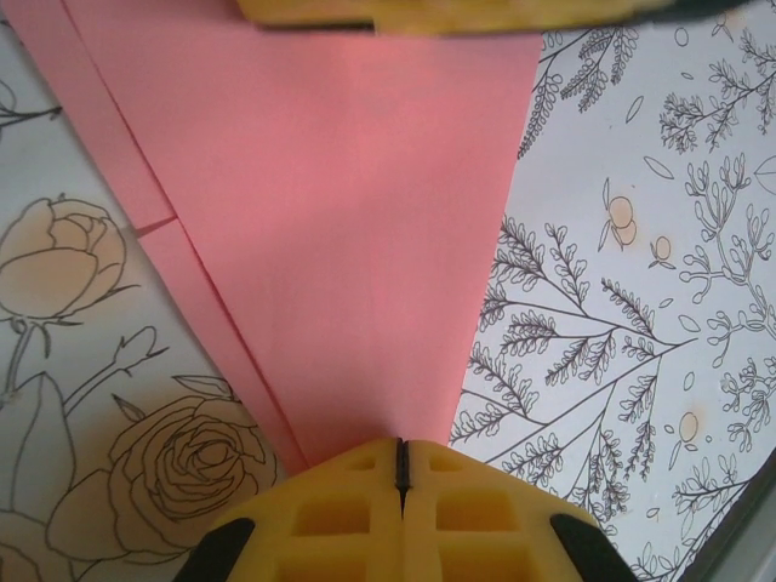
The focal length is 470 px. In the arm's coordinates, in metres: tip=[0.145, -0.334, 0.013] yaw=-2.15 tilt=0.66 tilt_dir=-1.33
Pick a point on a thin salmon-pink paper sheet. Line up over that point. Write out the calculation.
Thin salmon-pink paper sheet: at (311, 182)
Going straight down, the gripper lands at: (394, 460)
Gap right in the picture ≈ -0.018 m
Gap up in the picture ≈ 0.054 m
Picture right, in the arm's axes = (cos(yaw), sin(yaw)) = (cos(-2.15), sin(-2.15)) = (-0.547, -0.837)
Picture up, in the arm's axes = (-sin(yaw), cos(yaw)) = (0.837, -0.547)
Move = gap right * picture right + gap up * picture up = -0.018 * (-0.547, -0.837) + 0.054 * (0.837, -0.547) = (0.055, -0.014) m
New position = tip + move = (0.145, -0.334) + (0.055, -0.014) = (0.200, -0.348) m
Distance to move = sqrt(0.055^2 + (-0.014)^2) = 0.057 m
Lined up to begin with (within 0.02 m)? 0.057 >= 0.02, so no
